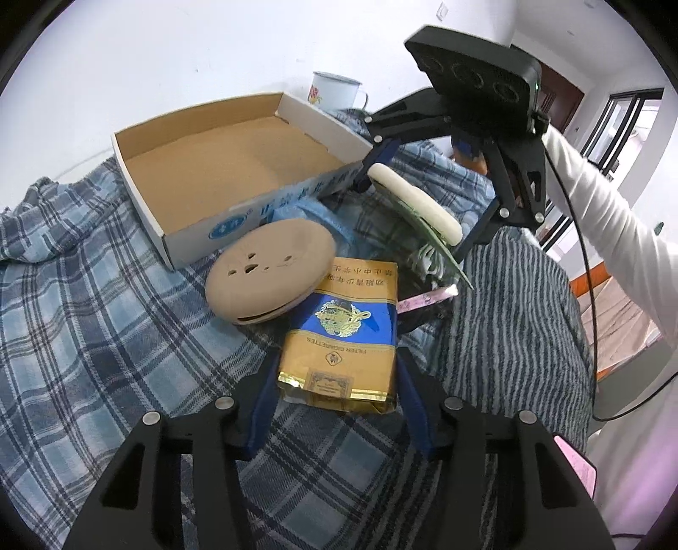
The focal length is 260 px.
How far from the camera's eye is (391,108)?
19.2cm

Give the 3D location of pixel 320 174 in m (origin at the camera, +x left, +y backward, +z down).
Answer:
(0.016, -0.204, -0.093)

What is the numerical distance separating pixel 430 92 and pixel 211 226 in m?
0.212

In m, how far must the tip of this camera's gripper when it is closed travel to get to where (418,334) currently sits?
0.075

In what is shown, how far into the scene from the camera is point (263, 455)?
10.6cm

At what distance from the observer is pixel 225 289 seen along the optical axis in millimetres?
127

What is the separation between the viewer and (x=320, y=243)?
0.435 ft

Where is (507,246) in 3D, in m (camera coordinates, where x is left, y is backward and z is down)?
(-0.194, -0.254, -0.046)

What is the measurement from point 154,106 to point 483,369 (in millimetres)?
527

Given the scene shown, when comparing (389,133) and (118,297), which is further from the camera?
(389,133)

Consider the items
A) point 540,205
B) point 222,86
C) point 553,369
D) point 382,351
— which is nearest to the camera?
point 382,351

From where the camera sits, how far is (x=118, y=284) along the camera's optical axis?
133mm

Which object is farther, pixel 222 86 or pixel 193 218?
pixel 222 86

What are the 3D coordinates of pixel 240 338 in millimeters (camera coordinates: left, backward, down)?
(58, -143, 31)

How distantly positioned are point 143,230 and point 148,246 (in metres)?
0.020

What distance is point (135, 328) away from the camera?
123 millimetres

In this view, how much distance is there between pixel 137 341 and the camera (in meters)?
0.119

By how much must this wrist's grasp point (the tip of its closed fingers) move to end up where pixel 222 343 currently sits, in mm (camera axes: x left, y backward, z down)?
(68, -7, -1)

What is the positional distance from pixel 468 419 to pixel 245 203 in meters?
0.171

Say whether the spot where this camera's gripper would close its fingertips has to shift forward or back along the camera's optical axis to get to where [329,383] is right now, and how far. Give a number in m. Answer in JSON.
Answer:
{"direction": "back", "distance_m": 0.026}

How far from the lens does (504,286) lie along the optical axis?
21.9 cm

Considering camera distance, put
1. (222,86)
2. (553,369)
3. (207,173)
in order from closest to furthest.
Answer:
(553,369), (207,173), (222,86)

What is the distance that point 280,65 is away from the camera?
38.9 centimetres

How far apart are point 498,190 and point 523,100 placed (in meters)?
0.071

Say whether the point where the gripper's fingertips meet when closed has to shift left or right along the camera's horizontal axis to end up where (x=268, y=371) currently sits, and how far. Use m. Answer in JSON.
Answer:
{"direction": "left", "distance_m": 0.028}

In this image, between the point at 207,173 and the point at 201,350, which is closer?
the point at 201,350

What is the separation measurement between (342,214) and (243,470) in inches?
8.50
